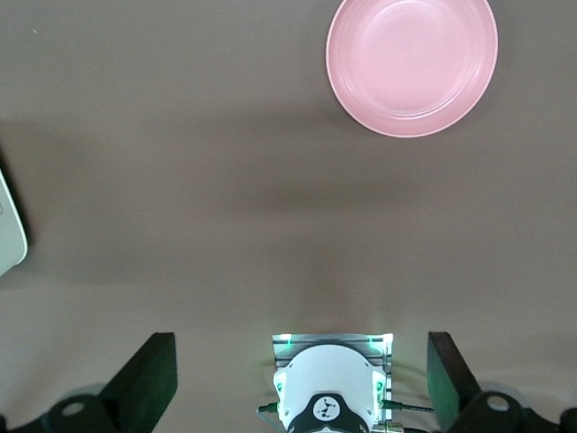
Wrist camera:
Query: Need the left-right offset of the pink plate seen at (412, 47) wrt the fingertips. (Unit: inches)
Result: Roughly 4.3 in right.
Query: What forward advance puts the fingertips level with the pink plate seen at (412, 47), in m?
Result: About 0.362 m along the axis.
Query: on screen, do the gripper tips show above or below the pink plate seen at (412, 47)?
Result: In the image, the gripper tips are below the pink plate seen at (412, 47).
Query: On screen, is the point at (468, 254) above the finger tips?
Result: Yes.
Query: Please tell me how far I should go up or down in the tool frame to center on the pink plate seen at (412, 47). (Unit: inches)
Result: Go 7.5 in up.
